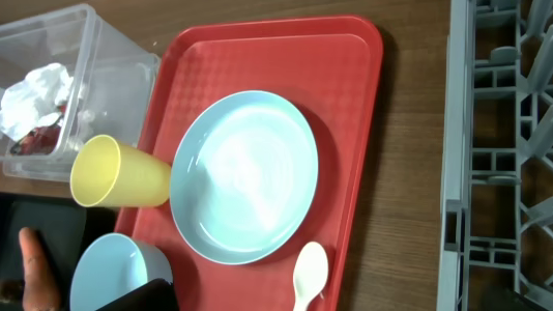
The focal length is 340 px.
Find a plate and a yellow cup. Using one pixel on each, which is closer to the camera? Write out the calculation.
Plate: pixel (246, 159), depth ≈ 37.3 cm
Yellow cup: pixel (119, 177), depth ≈ 33.3 cm
Comparison: 33.3 < 37.3
Closer: yellow cup
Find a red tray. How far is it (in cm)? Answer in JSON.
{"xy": [309, 59], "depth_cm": 37.2}
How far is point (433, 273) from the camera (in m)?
0.281
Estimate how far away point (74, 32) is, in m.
0.429
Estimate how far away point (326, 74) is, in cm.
35.9
